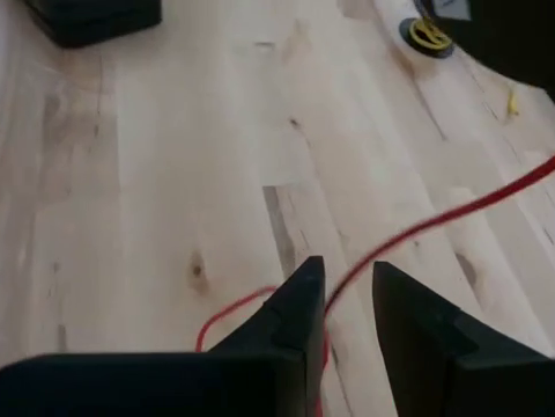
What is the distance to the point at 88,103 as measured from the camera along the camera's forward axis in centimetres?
27.5

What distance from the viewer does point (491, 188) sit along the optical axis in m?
0.308

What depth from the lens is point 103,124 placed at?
0.880ft

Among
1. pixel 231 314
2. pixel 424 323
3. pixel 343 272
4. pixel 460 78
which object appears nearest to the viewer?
pixel 424 323

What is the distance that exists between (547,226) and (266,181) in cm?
24.3

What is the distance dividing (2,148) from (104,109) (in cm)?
6.4

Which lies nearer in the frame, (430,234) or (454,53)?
(430,234)

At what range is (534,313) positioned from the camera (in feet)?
0.825

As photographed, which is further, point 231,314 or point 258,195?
point 258,195

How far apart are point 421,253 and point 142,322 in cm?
18.5

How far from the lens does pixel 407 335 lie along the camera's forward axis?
75mm

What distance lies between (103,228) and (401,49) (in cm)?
33.6

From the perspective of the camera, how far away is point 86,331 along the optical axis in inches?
7.89

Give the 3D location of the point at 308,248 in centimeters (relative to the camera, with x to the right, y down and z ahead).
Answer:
(2.1, 2.6, 24.7)

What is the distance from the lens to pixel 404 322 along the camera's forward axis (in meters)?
0.077

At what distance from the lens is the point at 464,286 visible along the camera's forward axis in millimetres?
253

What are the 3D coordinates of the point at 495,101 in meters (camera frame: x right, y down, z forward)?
(0.232, -0.114, 0.375)

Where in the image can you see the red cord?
(488, 197)
